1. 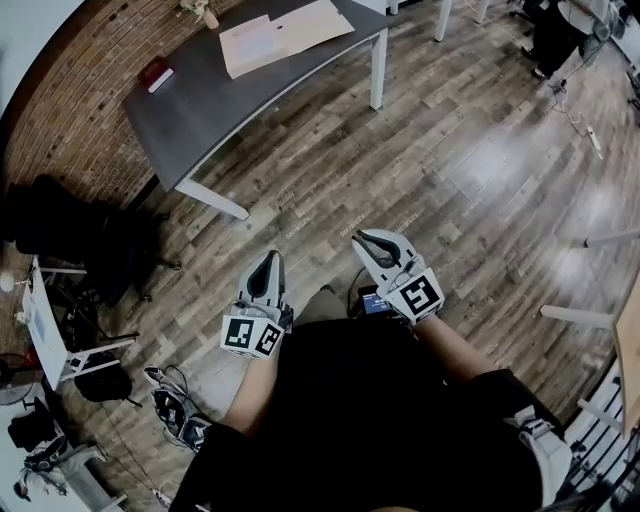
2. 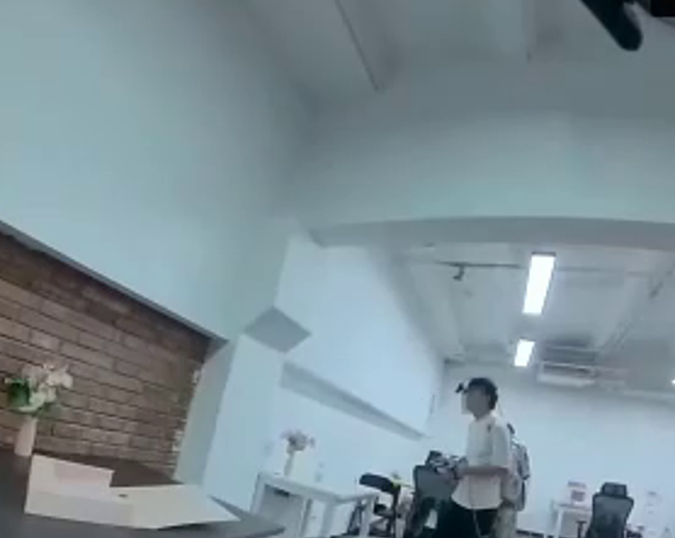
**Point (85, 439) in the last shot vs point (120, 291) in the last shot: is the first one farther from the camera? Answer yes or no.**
No.

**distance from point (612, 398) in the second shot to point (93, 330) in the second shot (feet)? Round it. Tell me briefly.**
~22 feet

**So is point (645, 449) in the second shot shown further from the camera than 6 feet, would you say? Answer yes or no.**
Yes.

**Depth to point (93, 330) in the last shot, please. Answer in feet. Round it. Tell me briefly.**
Looks like 4 feet.

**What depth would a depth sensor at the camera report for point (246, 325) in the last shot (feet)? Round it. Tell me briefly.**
6 feet, roughly.

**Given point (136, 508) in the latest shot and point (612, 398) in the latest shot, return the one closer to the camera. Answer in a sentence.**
Point (136, 508) in the latest shot is nearer the lens.

